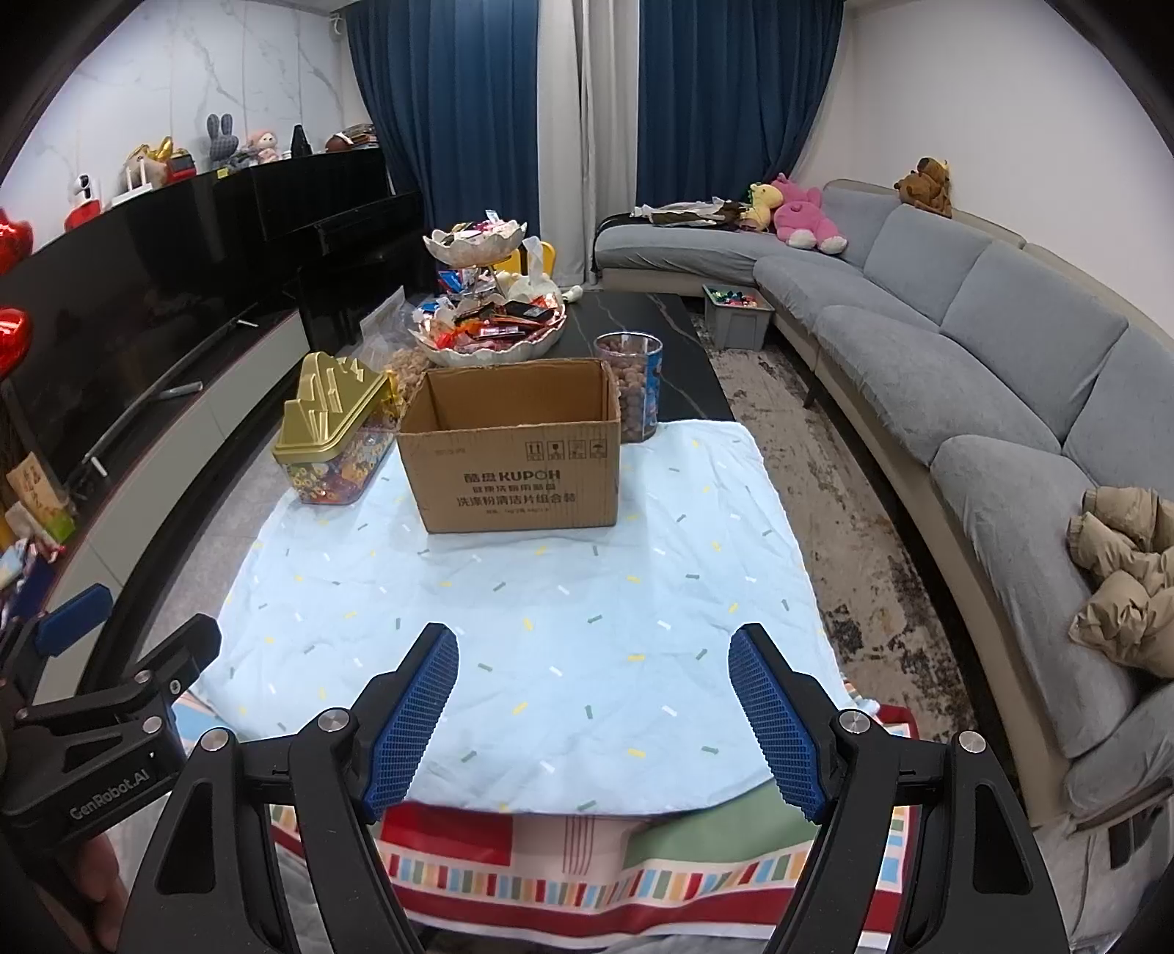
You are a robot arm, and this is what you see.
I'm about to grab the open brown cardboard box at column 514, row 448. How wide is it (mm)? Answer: 231 millimetres
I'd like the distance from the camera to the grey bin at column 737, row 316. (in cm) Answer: 171.7 centimetres
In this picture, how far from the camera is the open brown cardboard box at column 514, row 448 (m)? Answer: 0.446 metres
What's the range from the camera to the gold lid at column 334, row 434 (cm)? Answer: 52.1 centimetres
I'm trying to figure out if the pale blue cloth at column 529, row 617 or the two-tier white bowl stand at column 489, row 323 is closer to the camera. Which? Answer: The pale blue cloth
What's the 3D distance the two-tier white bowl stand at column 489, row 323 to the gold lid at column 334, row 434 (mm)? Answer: 325 millimetres
